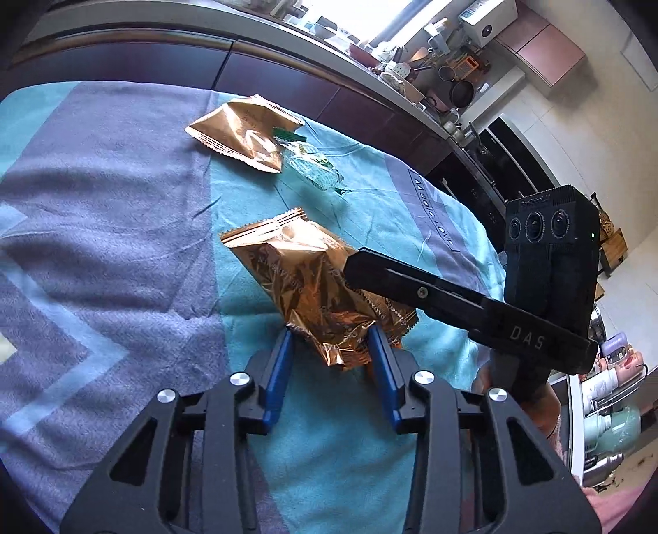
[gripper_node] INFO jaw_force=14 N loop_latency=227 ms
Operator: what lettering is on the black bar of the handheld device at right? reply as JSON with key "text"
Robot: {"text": "DAS"}
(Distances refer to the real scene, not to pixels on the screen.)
Operator: how far is it pixel [411, 236] to pixel [215, 125]
Robot: 239 mm
Operator: Identify whichever of pixel [488, 136] and the crinkly gold snack bag near [316, 287] lies farther from the camera.
Robot: pixel [488, 136]
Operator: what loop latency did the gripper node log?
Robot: The logged loop latency was 227 ms.
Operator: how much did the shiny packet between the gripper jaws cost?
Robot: Can't tell the price of that packet from a photo.
Operator: Compute the norm of the vector from pixel [488, 136] to the crinkly gold snack bag near [316, 287].
Robot: 2065 mm
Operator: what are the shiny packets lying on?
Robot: a blue and purple cloth
